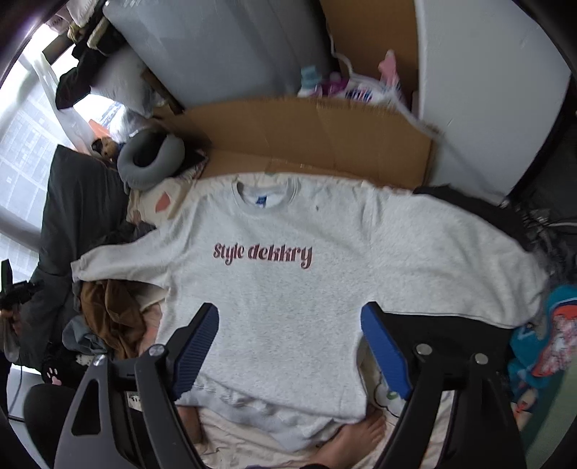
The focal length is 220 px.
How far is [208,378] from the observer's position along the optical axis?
0.45 meters

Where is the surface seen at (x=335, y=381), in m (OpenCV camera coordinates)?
(0.090, 0.265, 0.366)

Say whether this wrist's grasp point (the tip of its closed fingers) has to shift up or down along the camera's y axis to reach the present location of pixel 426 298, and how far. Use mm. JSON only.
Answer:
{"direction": "down", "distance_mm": 52}

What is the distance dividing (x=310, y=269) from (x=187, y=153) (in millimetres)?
679

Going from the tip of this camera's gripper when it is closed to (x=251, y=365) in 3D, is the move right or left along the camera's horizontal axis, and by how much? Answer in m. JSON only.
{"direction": "left", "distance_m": 0.086}

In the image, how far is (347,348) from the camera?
15.13 inches

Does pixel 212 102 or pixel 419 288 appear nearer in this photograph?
pixel 419 288

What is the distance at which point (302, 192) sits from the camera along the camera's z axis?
549mm

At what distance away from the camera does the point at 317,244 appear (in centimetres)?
48.7

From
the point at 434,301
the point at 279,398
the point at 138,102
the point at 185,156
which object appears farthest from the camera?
the point at 185,156

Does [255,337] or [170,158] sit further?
[170,158]

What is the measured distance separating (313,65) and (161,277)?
75.9 cm

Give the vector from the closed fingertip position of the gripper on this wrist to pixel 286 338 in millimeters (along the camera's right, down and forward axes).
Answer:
(-6, 161, 308)

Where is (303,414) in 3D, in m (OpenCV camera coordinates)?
(0.030, 0.356, 0.365)

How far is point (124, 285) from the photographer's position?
1.943ft

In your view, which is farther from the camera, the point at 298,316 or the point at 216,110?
the point at 216,110

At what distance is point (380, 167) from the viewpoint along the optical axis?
1.493ft

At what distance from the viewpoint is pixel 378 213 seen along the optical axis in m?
0.45

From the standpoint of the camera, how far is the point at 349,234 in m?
0.47

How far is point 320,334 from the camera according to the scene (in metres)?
0.42

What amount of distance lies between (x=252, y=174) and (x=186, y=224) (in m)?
0.26

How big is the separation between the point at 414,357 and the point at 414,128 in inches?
14.76

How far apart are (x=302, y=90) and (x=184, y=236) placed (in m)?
0.53

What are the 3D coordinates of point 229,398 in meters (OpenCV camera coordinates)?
(-0.142, 0.365, 0.420)

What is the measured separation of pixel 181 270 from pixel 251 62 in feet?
1.95

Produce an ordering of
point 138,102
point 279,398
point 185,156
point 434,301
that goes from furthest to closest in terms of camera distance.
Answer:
point 185,156 > point 138,102 > point 279,398 > point 434,301

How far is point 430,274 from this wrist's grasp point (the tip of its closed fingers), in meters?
0.30
